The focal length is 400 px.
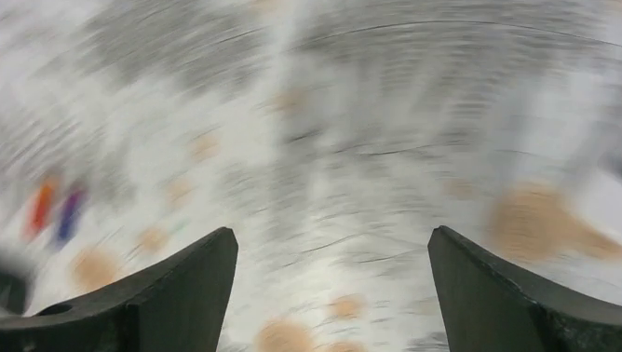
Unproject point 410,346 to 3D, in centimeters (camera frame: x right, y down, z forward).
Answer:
(6.2, 10.7, 24.7)

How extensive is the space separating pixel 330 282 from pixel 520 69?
0.532ft

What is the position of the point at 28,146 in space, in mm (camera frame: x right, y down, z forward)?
(-191, -20, 283)

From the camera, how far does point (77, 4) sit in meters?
0.252

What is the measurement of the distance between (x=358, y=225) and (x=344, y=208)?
14mm

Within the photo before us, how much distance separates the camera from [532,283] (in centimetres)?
8.7

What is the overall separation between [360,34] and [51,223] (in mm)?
247

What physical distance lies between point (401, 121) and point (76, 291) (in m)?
0.260

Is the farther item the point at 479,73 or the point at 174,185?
the point at 174,185

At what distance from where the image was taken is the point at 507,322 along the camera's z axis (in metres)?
0.081

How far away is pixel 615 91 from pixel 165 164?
0.257 m

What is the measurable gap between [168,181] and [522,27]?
0.223 metres

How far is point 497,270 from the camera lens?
95 millimetres

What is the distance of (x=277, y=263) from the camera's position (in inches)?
10.10

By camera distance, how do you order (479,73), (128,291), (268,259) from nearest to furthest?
(128,291) < (479,73) < (268,259)

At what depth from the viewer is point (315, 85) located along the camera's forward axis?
228 mm

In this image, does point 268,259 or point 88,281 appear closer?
point 268,259

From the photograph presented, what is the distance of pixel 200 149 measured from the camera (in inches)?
9.96

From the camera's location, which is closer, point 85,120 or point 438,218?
point 438,218

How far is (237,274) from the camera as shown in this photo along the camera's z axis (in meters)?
0.265

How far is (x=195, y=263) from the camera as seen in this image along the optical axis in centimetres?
10.9

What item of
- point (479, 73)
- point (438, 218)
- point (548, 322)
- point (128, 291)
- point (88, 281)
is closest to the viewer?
point (548, 322)

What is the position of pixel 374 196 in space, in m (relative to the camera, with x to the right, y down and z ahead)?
(0.037, 0.012, 0.233)
